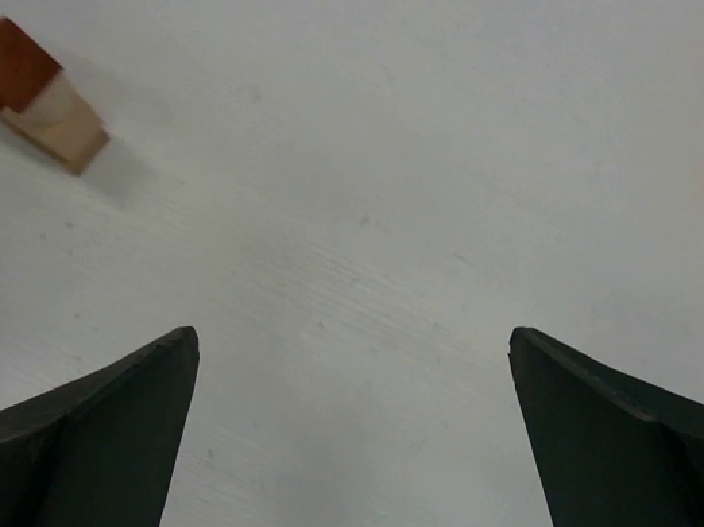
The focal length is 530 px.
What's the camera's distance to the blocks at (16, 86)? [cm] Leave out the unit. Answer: 23.8
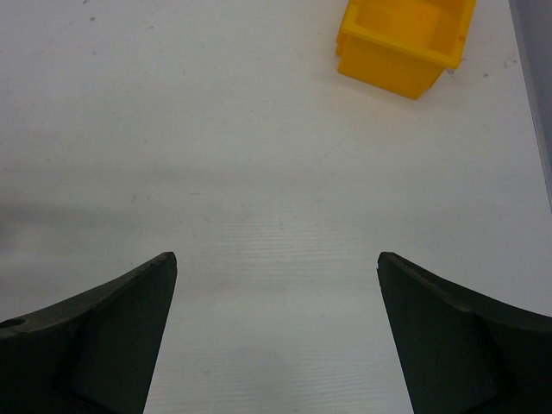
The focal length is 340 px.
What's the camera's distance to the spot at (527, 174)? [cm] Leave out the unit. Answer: 37.7
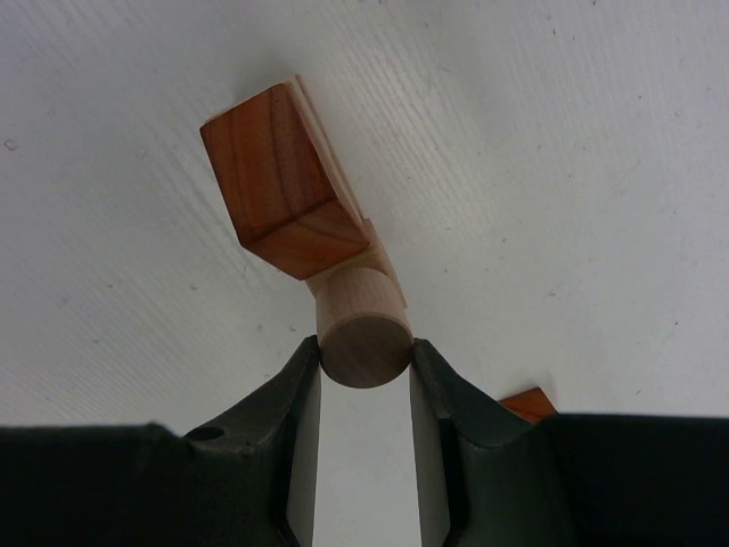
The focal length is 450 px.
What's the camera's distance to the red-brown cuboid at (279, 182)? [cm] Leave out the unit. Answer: 12.1
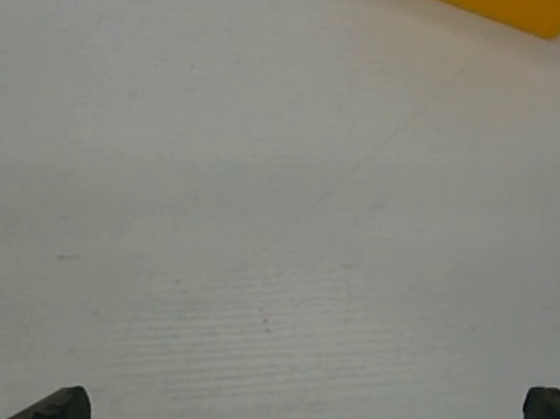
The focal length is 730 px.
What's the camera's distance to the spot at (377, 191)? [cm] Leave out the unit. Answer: 35.9
